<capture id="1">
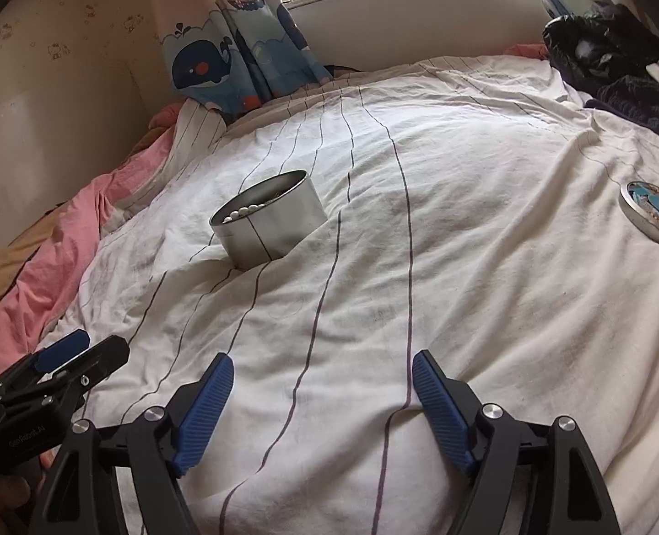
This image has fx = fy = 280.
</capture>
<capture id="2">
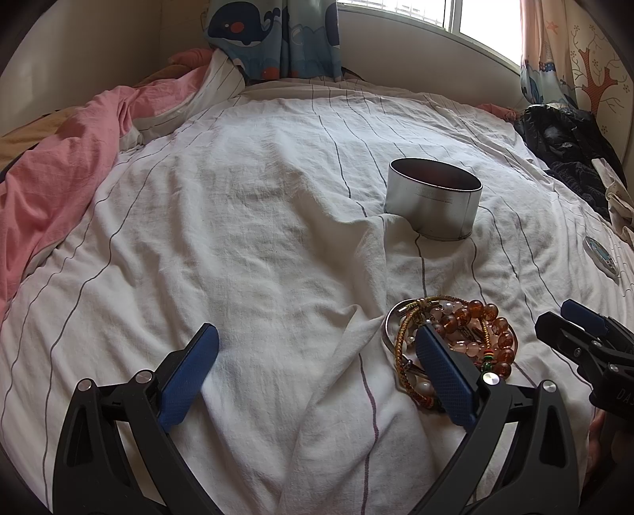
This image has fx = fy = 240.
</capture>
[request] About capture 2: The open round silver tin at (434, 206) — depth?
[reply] Close to 18.5 cm.
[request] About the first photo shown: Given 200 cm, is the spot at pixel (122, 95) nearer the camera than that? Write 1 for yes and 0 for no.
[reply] 1
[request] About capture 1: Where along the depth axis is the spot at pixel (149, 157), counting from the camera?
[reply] The spot at pixel (149, 157) sits about 58.4 cm away.
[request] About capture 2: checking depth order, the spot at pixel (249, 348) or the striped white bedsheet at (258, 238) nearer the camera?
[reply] The spot at pixel (249, 348), by the look of it.
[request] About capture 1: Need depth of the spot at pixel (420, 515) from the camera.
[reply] Approximately 5.9 cm.
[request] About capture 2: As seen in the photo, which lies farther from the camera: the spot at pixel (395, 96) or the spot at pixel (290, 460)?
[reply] The spot at pixel (395, 96) sits farther back.
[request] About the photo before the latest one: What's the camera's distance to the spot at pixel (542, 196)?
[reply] Close to 16.4 cm.
